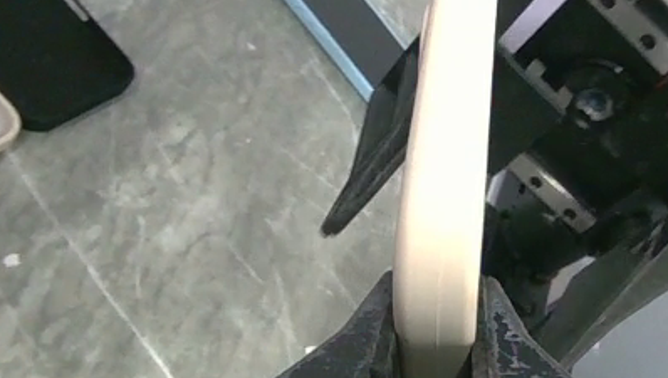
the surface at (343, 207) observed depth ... 24.4 centimeters
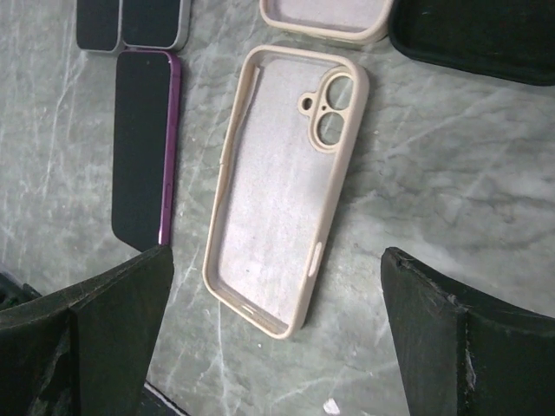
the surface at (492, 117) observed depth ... 14.5 centimeters
